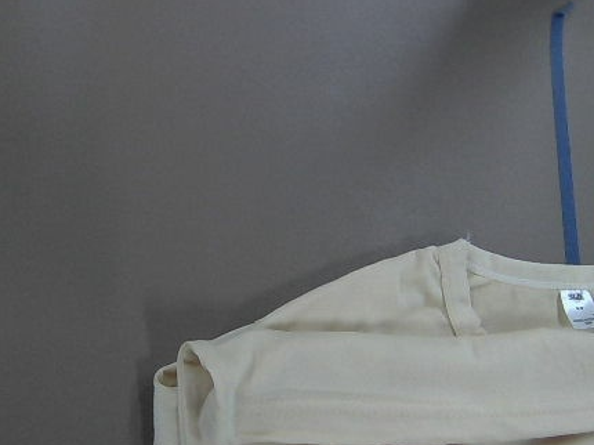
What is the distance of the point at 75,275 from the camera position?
30.4cm

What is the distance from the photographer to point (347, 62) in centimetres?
39.0

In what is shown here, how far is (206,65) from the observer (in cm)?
36.0

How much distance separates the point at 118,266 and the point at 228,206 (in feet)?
0.21

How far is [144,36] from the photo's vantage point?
0.35 metres

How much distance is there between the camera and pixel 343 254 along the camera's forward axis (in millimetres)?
351

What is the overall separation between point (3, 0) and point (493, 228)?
30.2cm

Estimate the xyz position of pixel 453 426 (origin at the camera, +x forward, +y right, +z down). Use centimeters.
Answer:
(33.8, 8.1, 10.6)

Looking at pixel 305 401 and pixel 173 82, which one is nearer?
pixel 305 401

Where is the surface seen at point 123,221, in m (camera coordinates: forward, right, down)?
(0.319, -0.087, 0.000)

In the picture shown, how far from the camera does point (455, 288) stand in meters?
0.36

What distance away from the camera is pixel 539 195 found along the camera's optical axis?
40.3 cm

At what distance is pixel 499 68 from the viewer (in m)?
0.42

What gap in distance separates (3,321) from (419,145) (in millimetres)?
247

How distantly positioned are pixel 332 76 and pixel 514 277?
0.518 feet

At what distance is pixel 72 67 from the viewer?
335 mm

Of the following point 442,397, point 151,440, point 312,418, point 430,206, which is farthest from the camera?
point 430,206

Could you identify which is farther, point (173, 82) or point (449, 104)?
point (449, 104)

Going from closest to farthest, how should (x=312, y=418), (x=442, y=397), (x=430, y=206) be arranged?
(x=312, y=418) < (x=442, y=397) < (x=430, y=206)

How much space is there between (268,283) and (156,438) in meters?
0.09

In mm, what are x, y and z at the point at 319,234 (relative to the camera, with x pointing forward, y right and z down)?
(350, 12, 6)

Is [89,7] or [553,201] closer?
[89,7]

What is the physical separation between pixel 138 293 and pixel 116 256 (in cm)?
2.2
